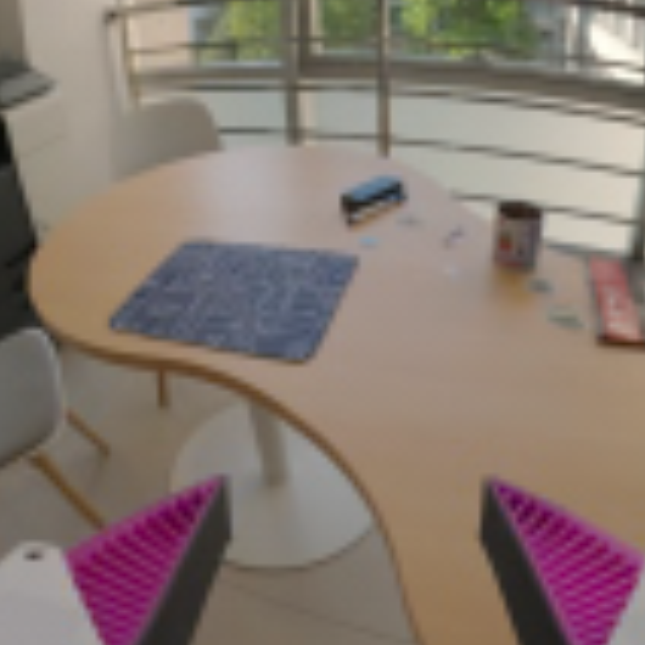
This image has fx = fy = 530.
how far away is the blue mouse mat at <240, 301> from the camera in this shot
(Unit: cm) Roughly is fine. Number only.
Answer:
73
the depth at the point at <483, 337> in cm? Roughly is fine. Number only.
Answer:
63
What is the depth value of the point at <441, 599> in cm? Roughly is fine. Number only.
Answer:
37
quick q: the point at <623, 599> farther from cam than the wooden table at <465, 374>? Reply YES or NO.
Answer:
NO
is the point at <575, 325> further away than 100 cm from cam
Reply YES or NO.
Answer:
NO
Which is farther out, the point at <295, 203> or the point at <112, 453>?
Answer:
point at <112, 453>
